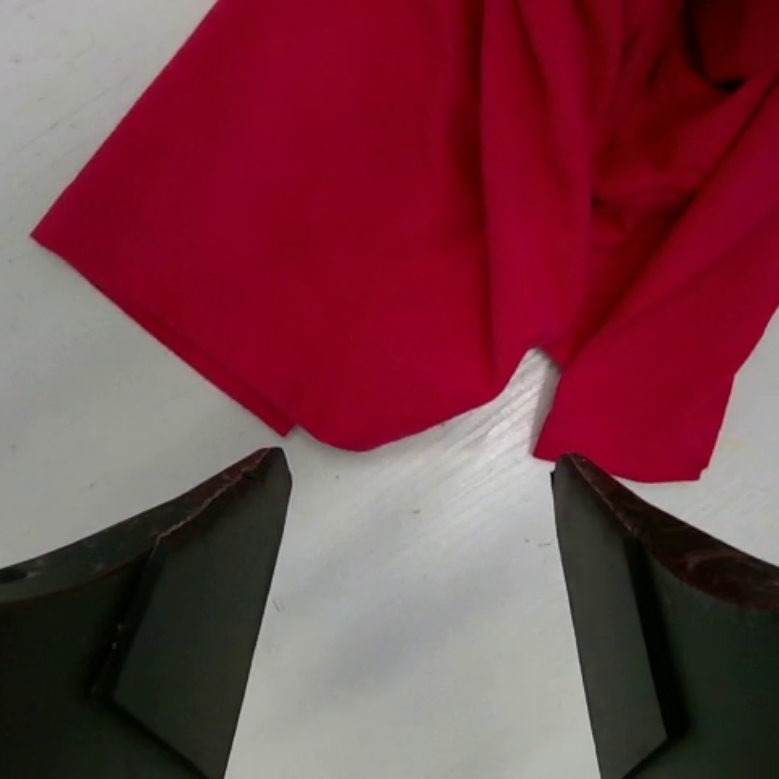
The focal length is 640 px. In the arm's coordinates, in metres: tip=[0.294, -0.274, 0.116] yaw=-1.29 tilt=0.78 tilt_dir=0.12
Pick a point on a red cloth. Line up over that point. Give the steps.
Red cloth: at (361, 202)
Spot straight below the gripper: (391, 417)
Gap right in the image ≈ -0.010 m
Gap up in the image ≈ 0.077 m
Image right, in the arm's axes = (cos(yaw), sin(yaw)) = (cos(-1.29), sin(-1.29)) = (0.277, -0.961)
Image up, in the arm's axes = (-sin(yaw), cos(yaw)) = (0.961, 0.277)
Move = gap right · image right + gap up · image up = -0.010 · (0.277, -0.961) + 0.077 · (0.961, 0.277) = (0.071, 0.031) m
Goal = tip + move = (0.294, -0.274) + (0.071, 0.031) = (0.365, -0.243) m
Length of the move = √(0.071² + 0.031²) = 0.077 m
Lined up before moving (within 0.02 m)? 0.077 ≥ 0.02, so no
